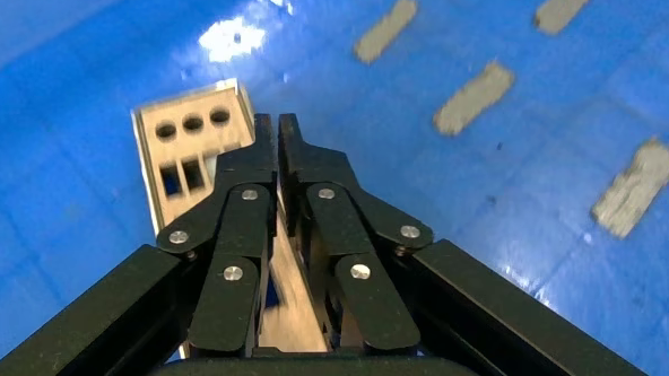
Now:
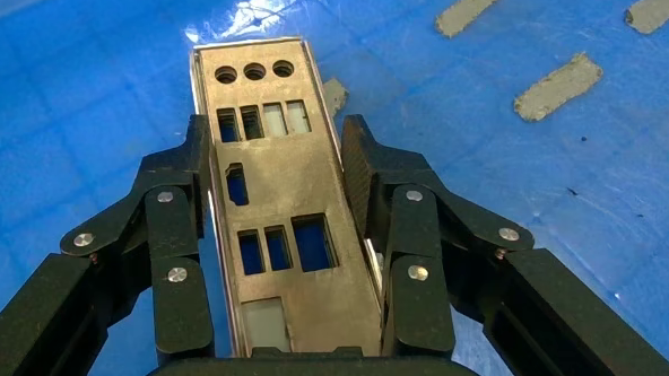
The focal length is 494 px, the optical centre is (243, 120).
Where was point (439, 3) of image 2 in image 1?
[356, 31]
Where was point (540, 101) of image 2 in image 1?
[457, 113]
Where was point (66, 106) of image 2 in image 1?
[7, 179]
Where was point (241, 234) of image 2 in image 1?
hidden
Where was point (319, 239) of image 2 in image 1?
hidden
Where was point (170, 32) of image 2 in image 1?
[103, 95]
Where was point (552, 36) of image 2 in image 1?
[465, 49]
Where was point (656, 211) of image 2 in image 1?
[571, 208]
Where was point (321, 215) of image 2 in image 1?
hidden
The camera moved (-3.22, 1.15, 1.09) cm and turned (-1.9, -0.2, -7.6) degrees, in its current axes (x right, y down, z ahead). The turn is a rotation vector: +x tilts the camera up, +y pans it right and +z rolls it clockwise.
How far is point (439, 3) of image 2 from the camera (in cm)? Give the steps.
In image 1: (356, 31)
Lens distortion: small
Corrected for the turn = (356, 31) rotated by (1.9, 0.2, 7.6) degrees = (370, 30)
Parallax in x = 370 − 439 = -69 px
Pixels from centre = 370 − 243 = 127 px
Depth = (focal length × move right − pixels from centre × move ahead) ÷ parallax = (494 × (-3.22) − 127 × 1.09) ÷ (-69) = (-1590.68 − 138.43) ÷ (-69) = -1729.11 ÷ (-69) = 25.1 cm
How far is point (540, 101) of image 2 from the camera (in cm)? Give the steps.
In image 1: (457, 113)
Lens distortion: small
Corrected for the turn = (457, 113) rotated by (1.9, 0.2, 7.6) degrees = (459, 125)
Parallax in x = 459 − 540 = -81 px
Pixels from centre = 459 − 243 = 216 px
Depth = (focal length × move right − pixels from centre × move ahead) ÷ parallax = (494 × (-3.22) − 216 × 1.09) ÷ (-81) = (-1590.68 − 235.44) ÷ (-81) = -1826.12 ÷ (-81) = 22.5 cm
